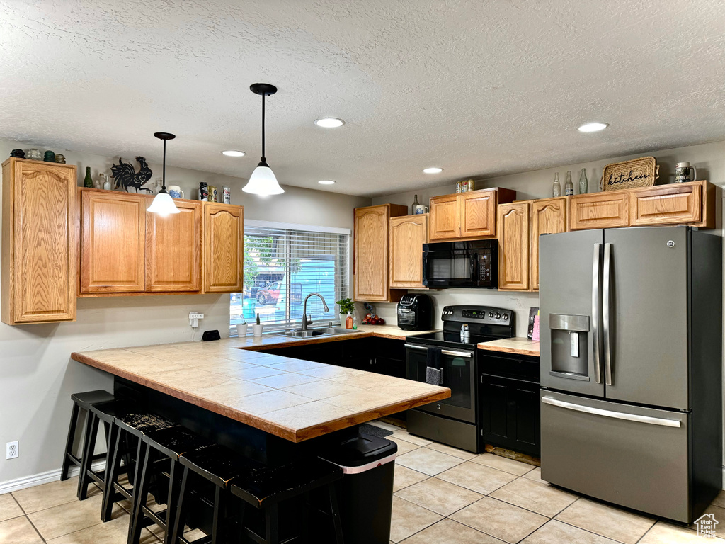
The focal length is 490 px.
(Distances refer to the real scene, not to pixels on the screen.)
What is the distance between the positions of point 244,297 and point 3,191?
206 cm

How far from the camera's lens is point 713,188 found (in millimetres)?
3311

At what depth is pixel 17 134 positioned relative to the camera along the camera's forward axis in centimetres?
314

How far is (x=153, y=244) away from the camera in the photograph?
370cm

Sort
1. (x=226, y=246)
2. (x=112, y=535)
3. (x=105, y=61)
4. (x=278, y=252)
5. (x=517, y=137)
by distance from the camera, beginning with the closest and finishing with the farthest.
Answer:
(x=105, y=61), (x=112, y=535), (x=517, y=137), (x=226, y=246), (x=278, y=252)

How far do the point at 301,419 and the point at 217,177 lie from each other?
121 inches

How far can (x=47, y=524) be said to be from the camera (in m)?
2.84

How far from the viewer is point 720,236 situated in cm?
337

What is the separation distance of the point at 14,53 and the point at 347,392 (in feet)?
6.58

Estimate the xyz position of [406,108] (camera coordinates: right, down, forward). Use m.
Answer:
(0.24, -0.90, 2.67)

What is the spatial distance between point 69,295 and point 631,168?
404 cm

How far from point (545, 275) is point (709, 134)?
1.35 metres

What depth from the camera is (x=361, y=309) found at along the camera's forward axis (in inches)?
224

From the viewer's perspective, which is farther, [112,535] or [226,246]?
[226,246]

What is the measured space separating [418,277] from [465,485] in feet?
6.97

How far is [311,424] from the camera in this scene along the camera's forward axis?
1.83 m

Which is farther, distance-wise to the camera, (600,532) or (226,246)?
(226,246)

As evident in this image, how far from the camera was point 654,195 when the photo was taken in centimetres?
336

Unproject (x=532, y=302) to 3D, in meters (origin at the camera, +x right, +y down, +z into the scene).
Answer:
(1.53, 0.27, 4.39)

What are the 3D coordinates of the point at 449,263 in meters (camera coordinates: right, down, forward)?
(0.83, -0.08, 4.65)

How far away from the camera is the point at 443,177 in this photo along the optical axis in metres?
4.59

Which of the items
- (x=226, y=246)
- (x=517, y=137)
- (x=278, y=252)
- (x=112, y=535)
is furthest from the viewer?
(x=278, y=252)
